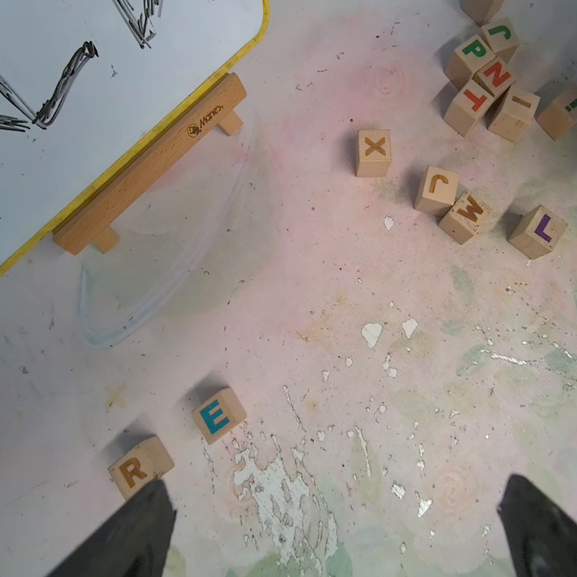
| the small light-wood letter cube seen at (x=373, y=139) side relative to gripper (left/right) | right |
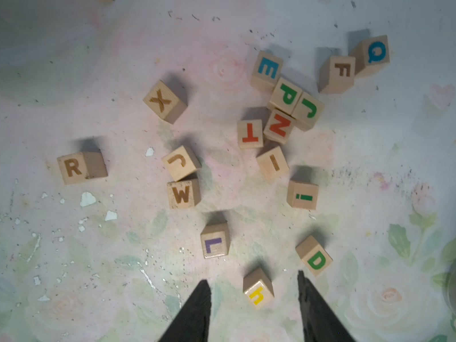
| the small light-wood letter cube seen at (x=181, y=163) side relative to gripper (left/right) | left |
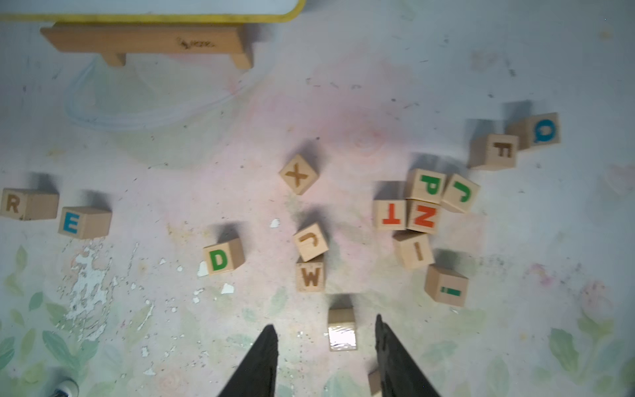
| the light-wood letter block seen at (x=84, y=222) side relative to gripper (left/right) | left |
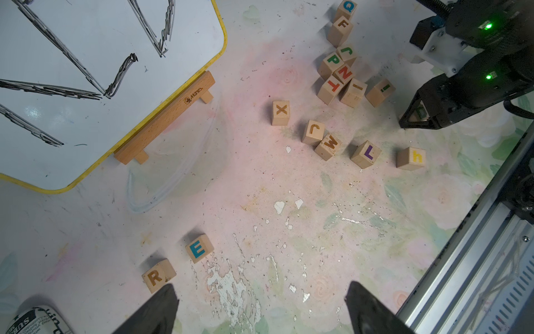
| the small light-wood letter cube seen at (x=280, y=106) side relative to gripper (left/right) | right |
